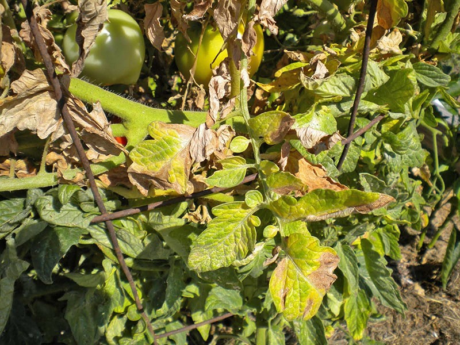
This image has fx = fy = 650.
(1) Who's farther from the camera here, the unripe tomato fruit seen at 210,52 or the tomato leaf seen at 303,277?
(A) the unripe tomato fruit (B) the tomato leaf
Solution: A
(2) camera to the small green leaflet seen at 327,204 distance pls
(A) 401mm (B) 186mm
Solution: A
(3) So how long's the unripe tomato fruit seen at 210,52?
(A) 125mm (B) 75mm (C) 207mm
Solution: B
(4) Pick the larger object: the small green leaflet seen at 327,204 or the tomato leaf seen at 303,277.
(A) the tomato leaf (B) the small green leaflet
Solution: B
